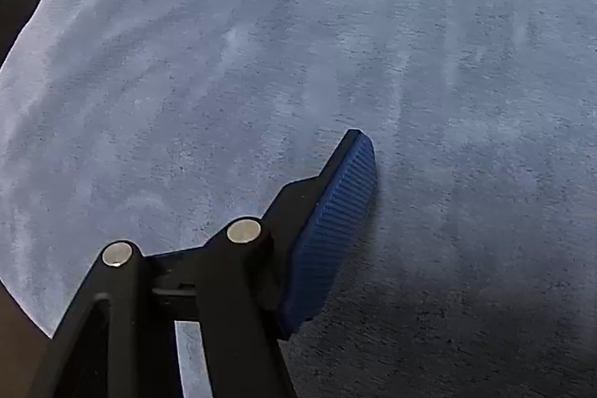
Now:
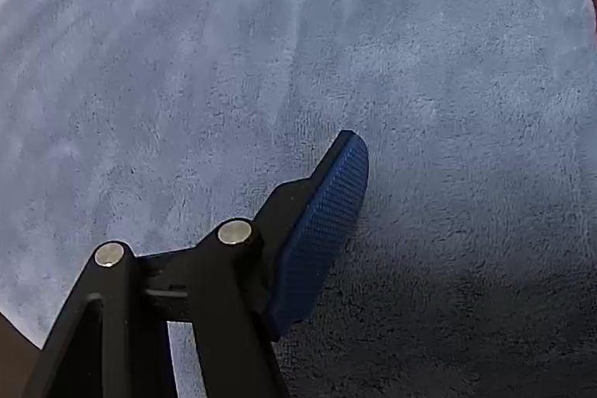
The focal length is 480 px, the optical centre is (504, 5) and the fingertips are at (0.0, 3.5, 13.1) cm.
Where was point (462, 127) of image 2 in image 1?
[560, 195]
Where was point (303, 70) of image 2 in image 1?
[409, 140]
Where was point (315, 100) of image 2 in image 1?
[423, 169]
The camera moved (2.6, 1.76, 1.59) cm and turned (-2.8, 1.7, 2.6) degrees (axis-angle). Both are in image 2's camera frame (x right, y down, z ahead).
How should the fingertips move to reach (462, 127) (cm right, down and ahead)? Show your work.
Match in image 1: (560, 195)
Lens distortion: significant, but it mostly cancels in the depth
Without the rotation = (560, 195) rotated by (2.8, -1.7, -2.6) degrees = (553, 165)
Disparity in x = 553 − 462 = 91 px
Pixels from centre = 553 − 504 = 49 px
Depth = (focal length × move right − pixels from centre × move ahead) ÷ disparity = (480 × 2.6 − 49 × 1.59) ÷ 91 = (1248 − 77.91) ÷ 91 = 1170.09 ÷ 91 = 12.9 cm
Right of the camera = (x − centre x) × depth ÷ focal length = (462 − 504) × 12.9 ÷ 480 = -1.1 cm
Down from the camera = (y − centre y) × depth ÷ focal length = (127 − 5) × 12.9 ÷ 480 = 3.3 cm
From the fingertips = (right, down, depth) − fingertips = (-1.1, 3.3, 12.9) − (0.0, 3.5, 13.1) = (-1.1, -0.2, -0.2) cm
Between the fingers? yes
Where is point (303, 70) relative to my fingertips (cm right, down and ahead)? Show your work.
Match in image 1: (409, 140)
Lens distortion: too large to triangulate
Depth by eye ≈ 12.9 cm
Right of the camera ≈ -5.8 cm
Down from the camera ≈ 1.9 cm
From the fingertips = (right, down, depth) − fingertips = (-5.8, 1.9, 12.9) − (0.0, 3.5, 13.1) = (-5.8, -1.6, -0.2) cm
Between the fingers? no
